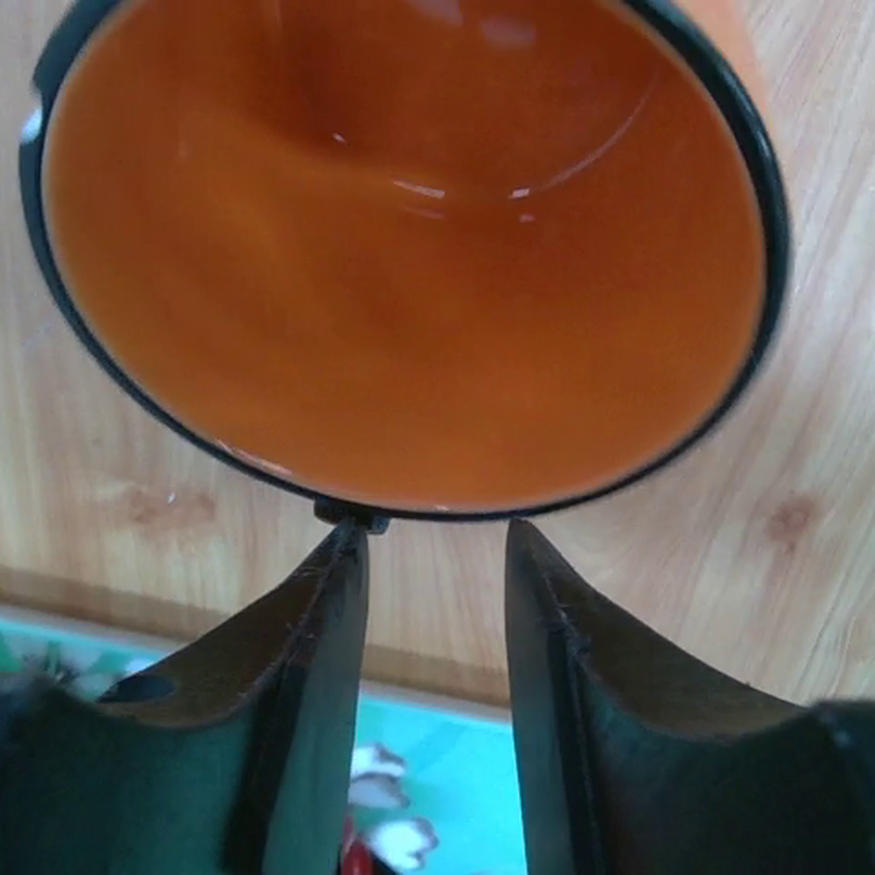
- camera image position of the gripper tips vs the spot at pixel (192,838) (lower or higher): higher
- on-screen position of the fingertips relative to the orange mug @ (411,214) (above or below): below
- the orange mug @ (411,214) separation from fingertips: 0.07 m
